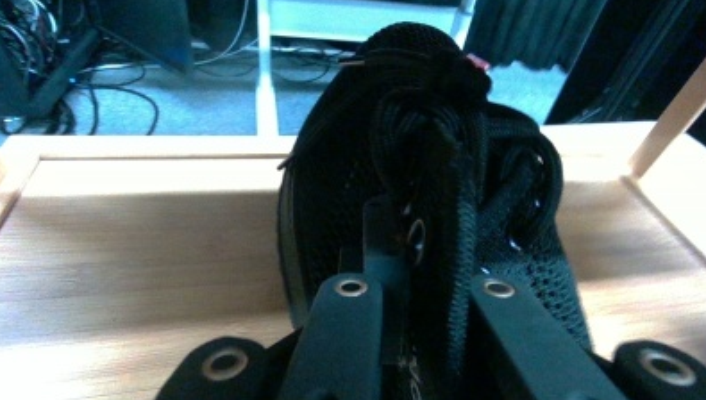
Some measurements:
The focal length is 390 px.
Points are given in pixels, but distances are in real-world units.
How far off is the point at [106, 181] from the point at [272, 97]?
53.8 inches.

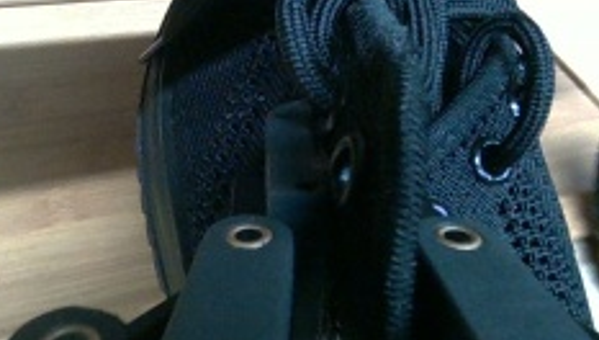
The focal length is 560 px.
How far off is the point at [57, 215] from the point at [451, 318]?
7.7 inches.

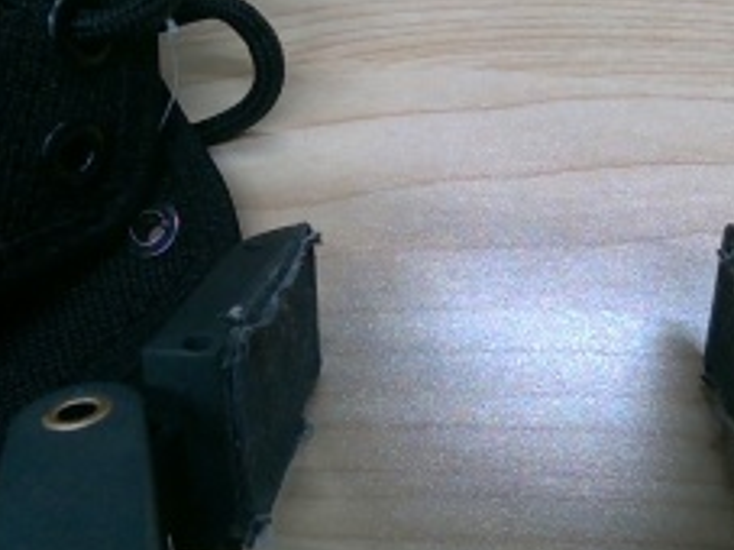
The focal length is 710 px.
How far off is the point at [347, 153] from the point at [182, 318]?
2.6 inches.

